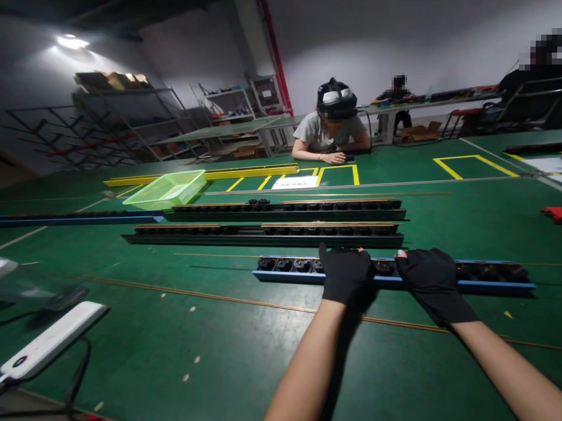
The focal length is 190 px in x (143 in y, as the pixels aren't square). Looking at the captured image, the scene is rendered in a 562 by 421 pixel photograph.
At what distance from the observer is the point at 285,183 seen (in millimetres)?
922

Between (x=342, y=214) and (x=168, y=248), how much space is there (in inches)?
23.25

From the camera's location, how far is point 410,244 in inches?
17.15

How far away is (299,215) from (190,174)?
0.94 meters

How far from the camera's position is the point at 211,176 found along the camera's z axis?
1156 mm

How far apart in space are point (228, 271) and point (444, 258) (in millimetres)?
493

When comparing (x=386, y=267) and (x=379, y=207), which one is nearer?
(x=386, y=267)

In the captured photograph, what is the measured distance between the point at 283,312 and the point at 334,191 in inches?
21.50

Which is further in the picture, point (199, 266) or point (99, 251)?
point (99, 251)

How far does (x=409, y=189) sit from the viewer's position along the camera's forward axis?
624 mm

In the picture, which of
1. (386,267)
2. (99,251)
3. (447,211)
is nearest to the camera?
(386,267)

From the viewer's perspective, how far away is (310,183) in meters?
0.85

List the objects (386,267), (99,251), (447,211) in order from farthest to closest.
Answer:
1. (99,251)
2. (447,211)
3. (386,267)

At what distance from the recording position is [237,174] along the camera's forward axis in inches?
44.00

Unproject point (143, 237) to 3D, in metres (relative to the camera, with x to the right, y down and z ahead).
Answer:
(-0.466, 0.123, 0.712)

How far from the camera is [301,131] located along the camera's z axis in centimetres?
106.9

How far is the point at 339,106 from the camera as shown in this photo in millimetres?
849

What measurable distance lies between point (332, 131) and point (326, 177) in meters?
0.48

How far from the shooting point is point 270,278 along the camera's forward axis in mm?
422

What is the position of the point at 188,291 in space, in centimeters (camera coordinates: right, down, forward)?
(-22.4, 26.5, 49.4)

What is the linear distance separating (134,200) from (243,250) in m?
0.73

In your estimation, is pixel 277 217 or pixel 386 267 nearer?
pixel 386 267

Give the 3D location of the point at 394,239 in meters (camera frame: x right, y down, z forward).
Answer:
(0.272, 0.093, 0.414)
